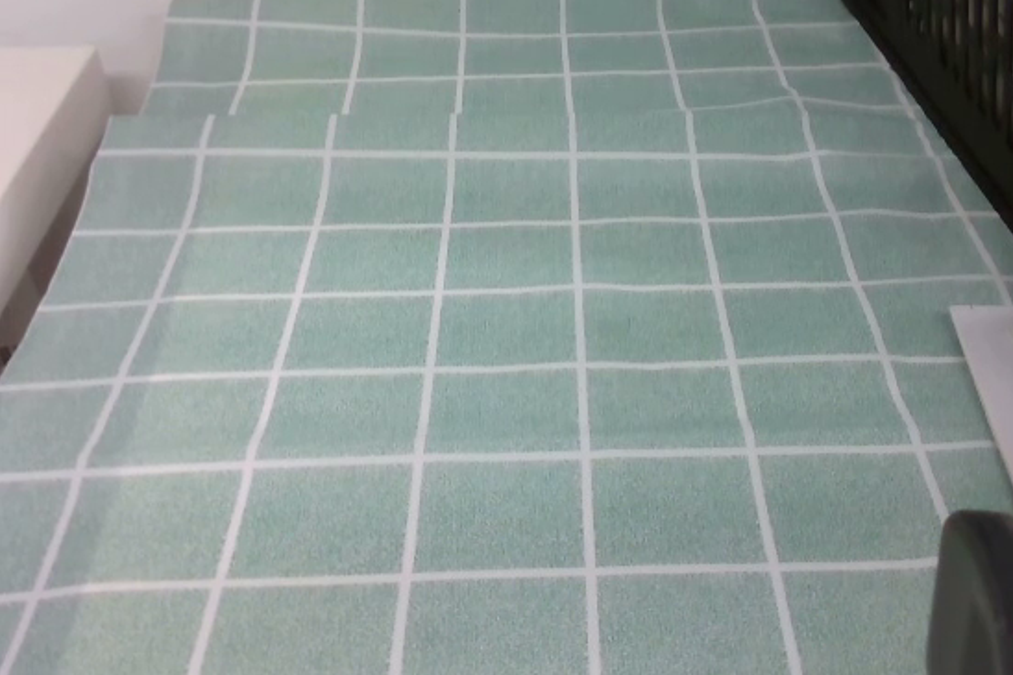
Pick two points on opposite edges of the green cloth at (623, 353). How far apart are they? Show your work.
Actual size ≈ 30.4 cm
Edges: (17, 353), (958, 353)
Size in the image = 958 - 17 = 941 px
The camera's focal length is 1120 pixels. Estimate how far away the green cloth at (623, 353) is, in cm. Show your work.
Depth = focal length × actual size / size in the image = 1120 × 30.4 / 941 = 36.2 cm
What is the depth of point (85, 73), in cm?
51.9
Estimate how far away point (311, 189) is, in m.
0.434
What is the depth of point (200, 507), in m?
0.318
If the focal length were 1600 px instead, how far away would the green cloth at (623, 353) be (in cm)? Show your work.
Depth = focal length × actual size / size in the image = 1600 × 30.4 / 941 = 51.7 cm
